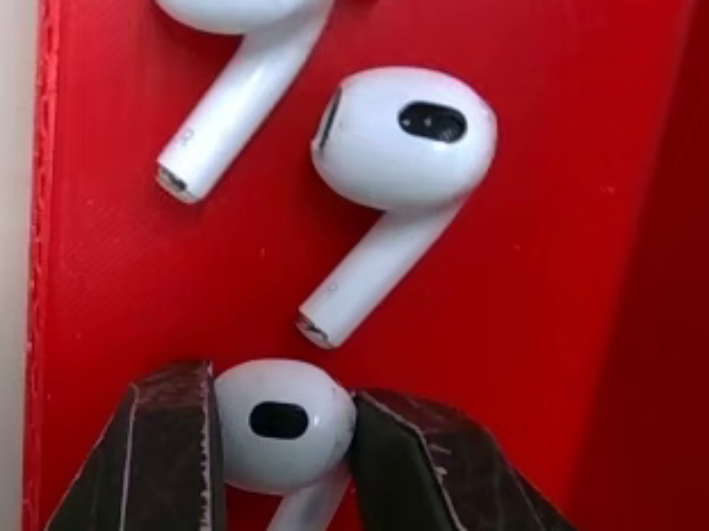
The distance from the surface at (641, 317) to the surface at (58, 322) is 6.8 cm.
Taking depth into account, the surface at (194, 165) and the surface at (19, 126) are 2.1 cm apart.
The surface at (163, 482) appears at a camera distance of 7.1 cm.
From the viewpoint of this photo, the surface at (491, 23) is 10.4 cm away.
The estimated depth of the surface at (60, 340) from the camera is 9.9 cm.
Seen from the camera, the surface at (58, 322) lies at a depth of 9.9 cm.
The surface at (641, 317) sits 11.2 cm from the camera.
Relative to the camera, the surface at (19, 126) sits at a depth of 9.6 cm.
